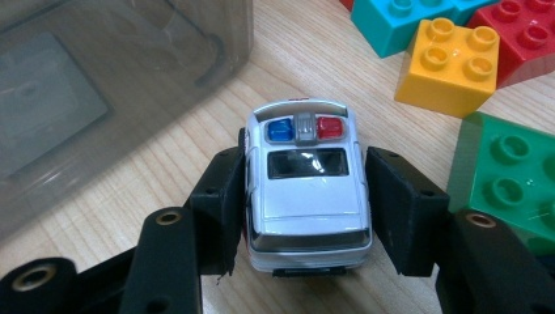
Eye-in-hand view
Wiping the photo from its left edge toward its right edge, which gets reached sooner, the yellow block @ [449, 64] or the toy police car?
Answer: The toy police car.
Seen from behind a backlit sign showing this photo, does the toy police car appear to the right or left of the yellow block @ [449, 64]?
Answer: Right.
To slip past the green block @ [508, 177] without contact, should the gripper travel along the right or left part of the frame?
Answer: Left.
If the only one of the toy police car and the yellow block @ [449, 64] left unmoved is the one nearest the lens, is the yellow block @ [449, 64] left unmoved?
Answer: No.
